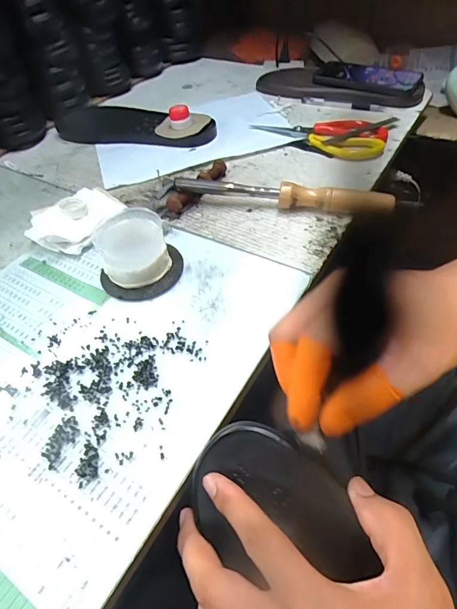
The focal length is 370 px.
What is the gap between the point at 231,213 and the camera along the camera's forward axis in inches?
17.47

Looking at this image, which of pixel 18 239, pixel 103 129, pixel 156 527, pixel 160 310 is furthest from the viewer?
pixel 103 129

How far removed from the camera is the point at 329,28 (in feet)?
2.995

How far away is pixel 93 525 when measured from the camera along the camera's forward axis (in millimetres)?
234

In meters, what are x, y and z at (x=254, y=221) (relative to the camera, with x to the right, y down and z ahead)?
(0.030, -0.097, 0.431)

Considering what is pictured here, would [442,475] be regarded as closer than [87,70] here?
Yes

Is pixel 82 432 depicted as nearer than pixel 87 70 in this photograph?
Yes

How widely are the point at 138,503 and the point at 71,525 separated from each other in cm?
4.3

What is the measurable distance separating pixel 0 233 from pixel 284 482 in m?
0.422

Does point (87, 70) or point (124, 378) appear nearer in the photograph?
point (124, 378)

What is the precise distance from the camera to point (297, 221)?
0.427 metres

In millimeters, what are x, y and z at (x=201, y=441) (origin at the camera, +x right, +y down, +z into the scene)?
(-19, 97, 261)

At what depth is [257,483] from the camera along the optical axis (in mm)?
244

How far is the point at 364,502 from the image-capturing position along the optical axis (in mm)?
217

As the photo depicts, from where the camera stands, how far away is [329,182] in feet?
1.562

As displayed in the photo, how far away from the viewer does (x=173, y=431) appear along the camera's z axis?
267 mm

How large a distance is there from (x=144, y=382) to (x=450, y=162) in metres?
0.601

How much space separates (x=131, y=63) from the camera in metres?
0.710

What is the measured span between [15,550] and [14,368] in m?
0.139

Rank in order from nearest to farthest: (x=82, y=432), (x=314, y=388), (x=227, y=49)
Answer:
1. (x=314, y=388)
2. (x=82, y=432)
3. (x=227, y=49)

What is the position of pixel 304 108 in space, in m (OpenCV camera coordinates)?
(0.127, -0.328, 0.620)

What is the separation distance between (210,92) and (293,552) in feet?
2.410

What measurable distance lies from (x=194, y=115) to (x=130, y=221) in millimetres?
311
